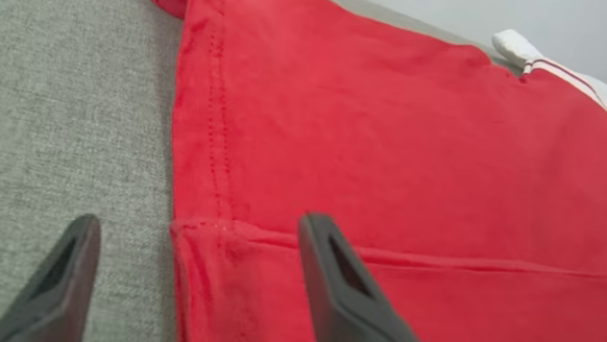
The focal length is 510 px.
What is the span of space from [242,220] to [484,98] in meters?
0.19

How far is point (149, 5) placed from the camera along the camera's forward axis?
0.719 feet

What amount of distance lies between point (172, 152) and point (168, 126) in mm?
16

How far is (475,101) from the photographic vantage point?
29.2cm

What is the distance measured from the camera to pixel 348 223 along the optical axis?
17.8 centimetres

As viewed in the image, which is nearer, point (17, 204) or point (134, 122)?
point (17, 204)

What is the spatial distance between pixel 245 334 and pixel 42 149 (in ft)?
0.25

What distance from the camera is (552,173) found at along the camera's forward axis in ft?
0.89

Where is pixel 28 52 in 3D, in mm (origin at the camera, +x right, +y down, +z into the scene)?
(-91, -41, 158)

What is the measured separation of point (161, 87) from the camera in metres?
0.18

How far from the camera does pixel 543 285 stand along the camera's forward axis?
0.663 ft

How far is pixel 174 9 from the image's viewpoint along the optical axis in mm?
221

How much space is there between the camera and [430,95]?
27.3cm

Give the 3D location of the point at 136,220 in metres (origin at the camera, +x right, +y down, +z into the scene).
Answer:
(-0.045, 0.013, 0.132)

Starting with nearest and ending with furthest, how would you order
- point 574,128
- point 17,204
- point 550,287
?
point 17,204
point 550,287
point 574,128

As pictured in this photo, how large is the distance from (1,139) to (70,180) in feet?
0.08

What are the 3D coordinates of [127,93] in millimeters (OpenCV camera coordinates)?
(-60, -27, 168)

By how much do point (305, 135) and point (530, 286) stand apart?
0.10 m

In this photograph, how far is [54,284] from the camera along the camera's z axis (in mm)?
80

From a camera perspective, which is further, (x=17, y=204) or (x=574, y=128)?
(x=574, y=128)

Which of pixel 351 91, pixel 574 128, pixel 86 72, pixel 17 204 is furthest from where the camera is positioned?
pixel 574 128

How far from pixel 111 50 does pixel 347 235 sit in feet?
0.35

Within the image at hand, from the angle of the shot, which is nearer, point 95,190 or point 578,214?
point 95,190
